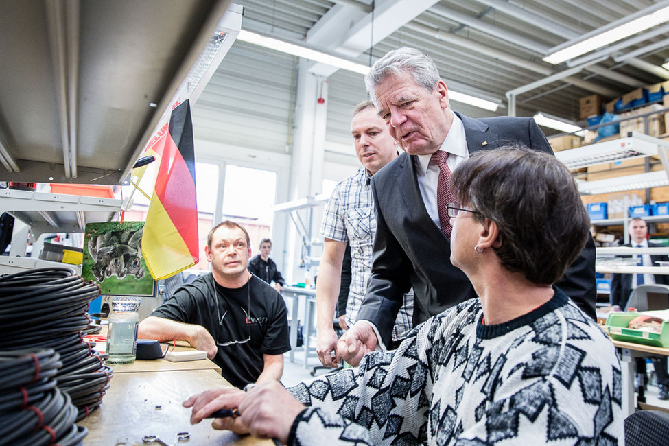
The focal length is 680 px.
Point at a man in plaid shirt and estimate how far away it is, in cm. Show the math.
Location: (357, 232)
Opposite edges: (334, 366), (369, 101)
Span in pixels = √((369 - 334)² + (366 - 101)²) = 267 px
True span ≈ 99.7 cm
Depth = focal length × true span / span in pixels = 680 × 99.7 / 267 = 253.9 cm
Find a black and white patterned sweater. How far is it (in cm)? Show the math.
Location: (475, 384)
Opposite edges: (304, 403), (617, 368)
Span in pixels = √((617 - 304)² + (403 - 368)²) = 315 px
True span ≈ 64.8 cm
Depth = focal length × true span / span in pixels = 680 × 64.8 / 315 = 139.9 cm
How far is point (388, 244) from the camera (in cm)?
207.7
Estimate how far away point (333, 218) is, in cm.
260.8
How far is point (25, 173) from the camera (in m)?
2.063
